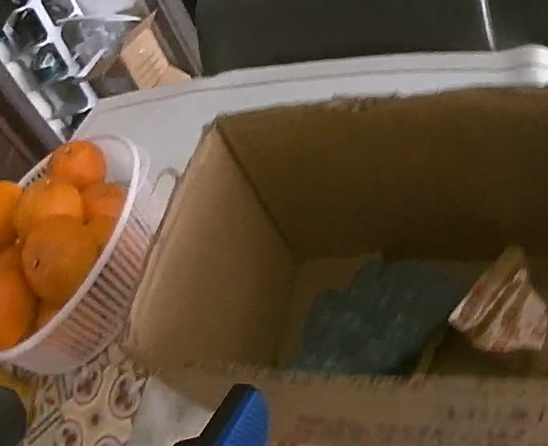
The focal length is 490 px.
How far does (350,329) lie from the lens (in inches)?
11.41

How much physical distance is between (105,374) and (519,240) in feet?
1.19

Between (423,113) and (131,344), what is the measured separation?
179 millimetres

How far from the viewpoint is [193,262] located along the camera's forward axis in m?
0.27

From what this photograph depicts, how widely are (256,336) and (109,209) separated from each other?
0.22 m

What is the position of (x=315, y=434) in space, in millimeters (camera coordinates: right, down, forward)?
(18, 117, 257)

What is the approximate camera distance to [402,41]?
52.1cm

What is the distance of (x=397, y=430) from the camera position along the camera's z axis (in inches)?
8.01

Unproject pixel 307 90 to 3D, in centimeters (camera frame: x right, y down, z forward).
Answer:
(3.4, -14.9, 54.7)

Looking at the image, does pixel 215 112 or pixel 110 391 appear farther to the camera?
pixel 215 112

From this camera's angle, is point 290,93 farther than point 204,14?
No

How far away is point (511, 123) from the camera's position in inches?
8.72

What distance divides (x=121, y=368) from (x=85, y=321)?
5.3cm

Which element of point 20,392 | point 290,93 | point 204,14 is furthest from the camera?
point 204,14

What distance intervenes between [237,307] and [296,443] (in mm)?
96

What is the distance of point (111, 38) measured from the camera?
62.45 inches

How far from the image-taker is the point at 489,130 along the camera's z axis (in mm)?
230

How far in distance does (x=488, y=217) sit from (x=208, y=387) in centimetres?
19.4

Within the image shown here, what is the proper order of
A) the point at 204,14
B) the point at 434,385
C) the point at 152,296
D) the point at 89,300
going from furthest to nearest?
the point at 204,14
the point at 89,300
the point at 152,296
the point at 434,385

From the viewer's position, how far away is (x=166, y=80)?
5.927ft

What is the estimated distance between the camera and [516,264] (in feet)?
0.88

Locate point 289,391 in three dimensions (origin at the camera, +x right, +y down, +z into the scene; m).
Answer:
(0.004, 0.063, 0.179)

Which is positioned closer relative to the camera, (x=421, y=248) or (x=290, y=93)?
(x=421, y=248)
